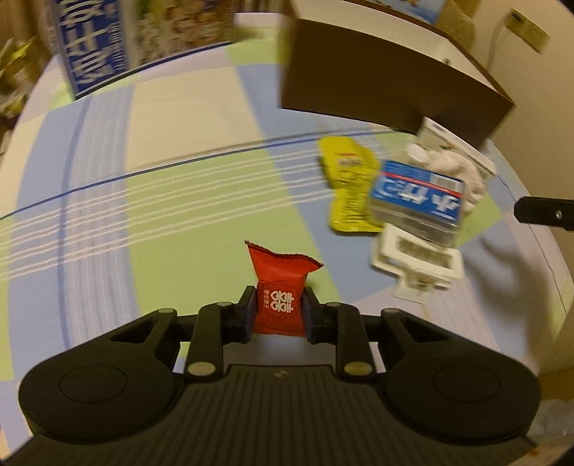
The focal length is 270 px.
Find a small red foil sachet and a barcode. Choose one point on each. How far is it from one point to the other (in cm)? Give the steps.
Small red foil sachet: at (282, 274), depth ≈ 14.8 cm
Barcode: at (443, 181), depth ≈ 19.2 cm
Gap in the image plane ≈ 15.0 cm
Depth gap = 19.2 − 14.8 = 4.4 cm
Total distance = √(gap in the image plane² + depth gap²) = √(15.0² + 4.4²) = 15.6 cm
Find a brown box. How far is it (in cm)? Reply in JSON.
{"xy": [357, 58], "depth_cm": 23.5}
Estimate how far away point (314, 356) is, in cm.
17.6
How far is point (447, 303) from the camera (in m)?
0.21
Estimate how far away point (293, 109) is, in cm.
30.2
